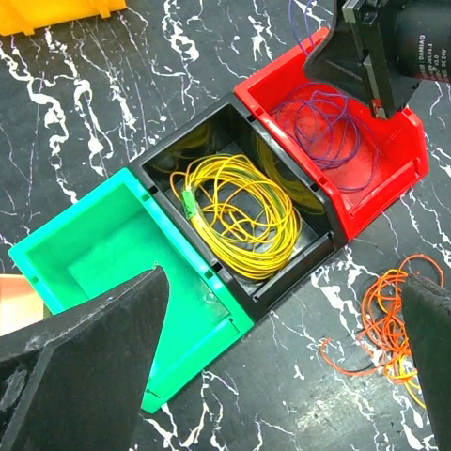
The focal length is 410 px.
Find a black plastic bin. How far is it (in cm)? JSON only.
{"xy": [224, 131], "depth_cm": 41.7}
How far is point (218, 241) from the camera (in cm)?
37.1
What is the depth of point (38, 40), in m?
0.472
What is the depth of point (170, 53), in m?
0.479
